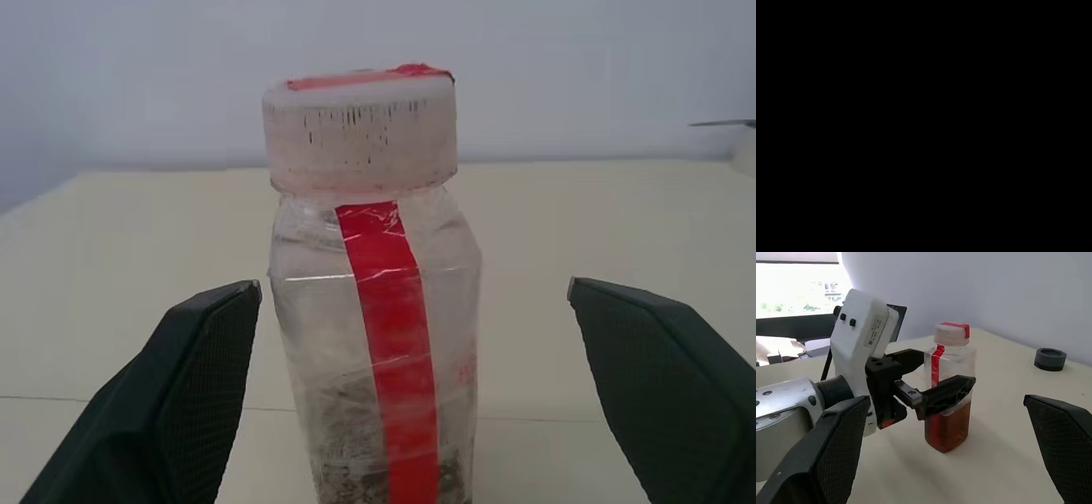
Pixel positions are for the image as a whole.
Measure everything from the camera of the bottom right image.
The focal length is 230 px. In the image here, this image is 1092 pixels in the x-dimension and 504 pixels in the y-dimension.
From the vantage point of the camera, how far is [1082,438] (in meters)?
0.066

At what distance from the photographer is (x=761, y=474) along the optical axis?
0.487 ft

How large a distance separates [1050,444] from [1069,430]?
1.2 centimetres

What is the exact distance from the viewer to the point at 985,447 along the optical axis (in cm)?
30.2

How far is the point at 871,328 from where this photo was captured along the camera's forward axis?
0.536 feet

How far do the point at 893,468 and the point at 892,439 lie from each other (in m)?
0.050

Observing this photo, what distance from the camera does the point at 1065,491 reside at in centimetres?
7.4

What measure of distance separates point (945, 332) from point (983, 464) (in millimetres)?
164

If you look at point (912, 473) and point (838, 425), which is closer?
point (838, 425)

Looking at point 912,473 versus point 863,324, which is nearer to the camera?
point 863,324

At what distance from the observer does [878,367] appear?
0.608 feet

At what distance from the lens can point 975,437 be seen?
31.8 centimetres

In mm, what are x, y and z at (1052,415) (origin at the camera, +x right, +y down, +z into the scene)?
(46, 14, 81)

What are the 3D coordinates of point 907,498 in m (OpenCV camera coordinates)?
(-0.017, 0.124, 0.235)

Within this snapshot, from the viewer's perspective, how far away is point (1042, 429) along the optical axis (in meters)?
0.088

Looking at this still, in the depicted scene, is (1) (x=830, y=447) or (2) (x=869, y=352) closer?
(1) (x=830, y=447)

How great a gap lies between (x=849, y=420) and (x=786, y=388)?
123 mm

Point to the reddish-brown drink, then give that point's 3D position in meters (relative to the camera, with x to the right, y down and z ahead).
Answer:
(945, 428), at (0.027, 0.062, 0.278)
